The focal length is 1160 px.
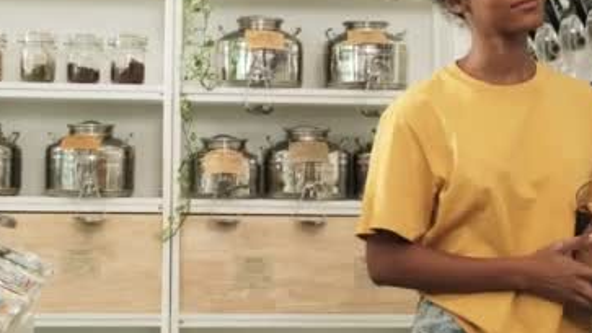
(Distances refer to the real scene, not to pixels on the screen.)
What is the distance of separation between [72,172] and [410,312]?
1.09 metres

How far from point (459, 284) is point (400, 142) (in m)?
0.22

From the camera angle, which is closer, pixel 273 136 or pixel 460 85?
pixel 460 85

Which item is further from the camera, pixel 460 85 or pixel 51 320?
pixel 51 320

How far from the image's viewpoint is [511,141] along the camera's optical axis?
1639 millimetres

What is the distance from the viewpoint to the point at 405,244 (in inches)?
65.9

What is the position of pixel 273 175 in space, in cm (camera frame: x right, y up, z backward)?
(-7, -3, -349)

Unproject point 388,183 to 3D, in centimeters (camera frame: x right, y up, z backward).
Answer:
(13, -2, -166)

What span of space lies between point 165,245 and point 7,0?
3.30 ft

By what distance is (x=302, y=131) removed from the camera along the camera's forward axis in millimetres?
3457

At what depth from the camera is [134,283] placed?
3405mm

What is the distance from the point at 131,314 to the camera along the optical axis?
340 centimetres

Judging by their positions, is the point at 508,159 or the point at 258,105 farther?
the point at 258,105

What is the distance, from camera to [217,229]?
3424mm

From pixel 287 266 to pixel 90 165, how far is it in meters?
0.66

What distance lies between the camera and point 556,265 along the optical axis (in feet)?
5.16

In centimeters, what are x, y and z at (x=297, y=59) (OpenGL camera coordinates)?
(0, 32, -349)

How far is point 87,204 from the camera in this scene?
3.40 meters

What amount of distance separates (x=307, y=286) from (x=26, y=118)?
1.08 meters

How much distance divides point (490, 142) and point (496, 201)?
85 millimetres

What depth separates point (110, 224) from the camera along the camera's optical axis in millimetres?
3405
